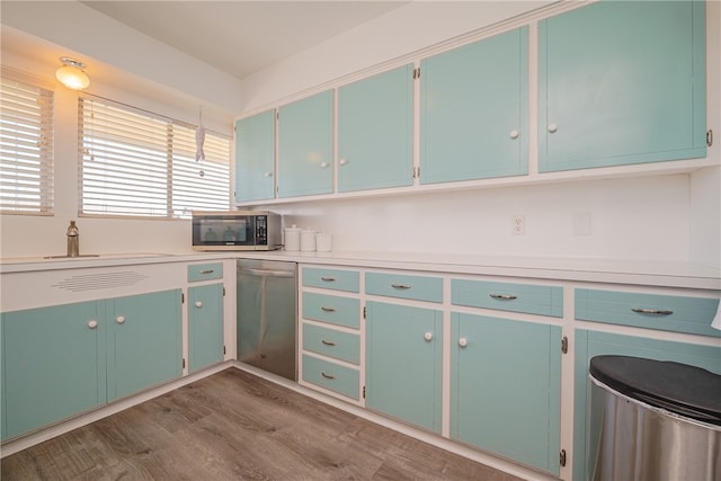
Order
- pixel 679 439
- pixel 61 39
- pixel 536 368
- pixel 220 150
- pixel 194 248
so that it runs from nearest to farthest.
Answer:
pixel 679 439, pixel 536 368, pixel 61 39, pixel 194 248, pixel 220 150

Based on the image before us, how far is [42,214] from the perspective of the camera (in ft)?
6.45

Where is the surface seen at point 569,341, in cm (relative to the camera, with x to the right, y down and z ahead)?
(88, 43, 128)

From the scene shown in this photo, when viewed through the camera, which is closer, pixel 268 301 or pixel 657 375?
pixel 657 375

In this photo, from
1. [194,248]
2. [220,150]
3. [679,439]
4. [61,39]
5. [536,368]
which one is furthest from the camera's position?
[220,150]

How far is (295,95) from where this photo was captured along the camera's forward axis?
8.16 feet

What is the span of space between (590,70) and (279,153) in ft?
7.03

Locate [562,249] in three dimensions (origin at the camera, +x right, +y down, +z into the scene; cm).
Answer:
(117, 5, 176)

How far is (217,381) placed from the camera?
7.54ft

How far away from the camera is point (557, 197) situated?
178 cm

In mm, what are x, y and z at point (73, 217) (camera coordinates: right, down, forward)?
(-1988, -156, 2113)

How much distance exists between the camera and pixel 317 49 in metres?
2.38

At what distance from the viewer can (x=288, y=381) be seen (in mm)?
2229

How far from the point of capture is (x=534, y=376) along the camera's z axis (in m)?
1.35

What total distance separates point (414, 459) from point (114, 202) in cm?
267

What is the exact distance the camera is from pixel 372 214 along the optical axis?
2.48 metres

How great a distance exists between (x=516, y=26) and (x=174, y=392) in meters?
3.08

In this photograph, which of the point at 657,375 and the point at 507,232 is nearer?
the point at 657,375

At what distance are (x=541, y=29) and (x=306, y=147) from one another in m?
1.65

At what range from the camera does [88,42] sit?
1921 mm

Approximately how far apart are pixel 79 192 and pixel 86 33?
1.02 meters

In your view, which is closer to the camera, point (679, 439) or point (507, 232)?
point (679, 439)

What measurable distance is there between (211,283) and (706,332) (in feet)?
8.85
